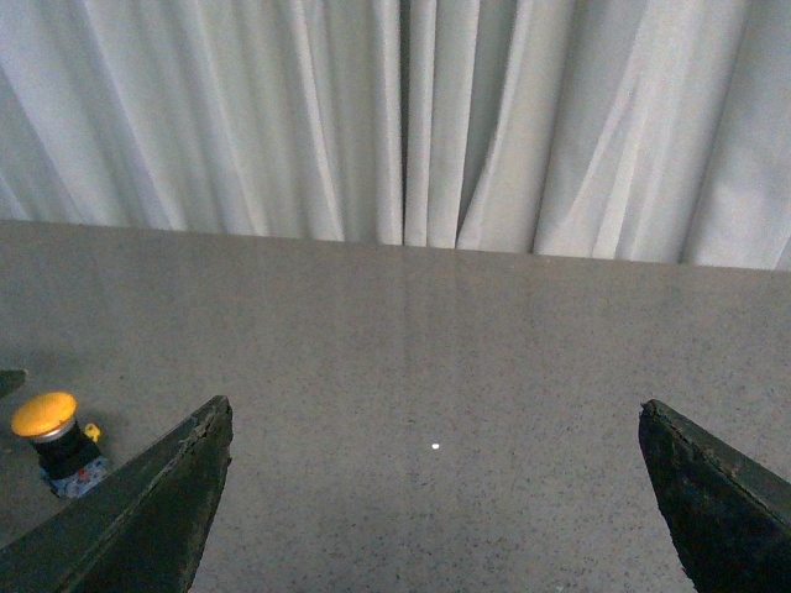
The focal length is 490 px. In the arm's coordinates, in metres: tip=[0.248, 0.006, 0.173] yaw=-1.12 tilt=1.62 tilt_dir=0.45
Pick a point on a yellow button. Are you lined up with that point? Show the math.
Yellow button: at (46, 421)
Going straight down, the gripper lands: below the image
Gap right in the image ≈ -0.245 m
Gap up in the image ≈ 0.171 m
Image right, in the arm's axes = (cos(yaw), sin(yaw)) = (cos(-1.12), sin(-1.12)) = (0.436, -0.900)
Image up, in the arm's axes = (-sin(yaw), cos(yaw)) = (0.900, 0.436)
Move = gap right × image right + gap up × image up = -0.245 × (0.436, -0.900) + 0.171 × (0.900, 0.436) = (0.047, 0.295) m
Goal = tip + move = (0.248, 0.006) + (0.047, 0.295) = (0.295, 0.301) m
Distance to move = √(0.047² + 0.295²) = 0.299 m
Lined up (within 0.02 m)? 0.299 ≥ 0.02, so no
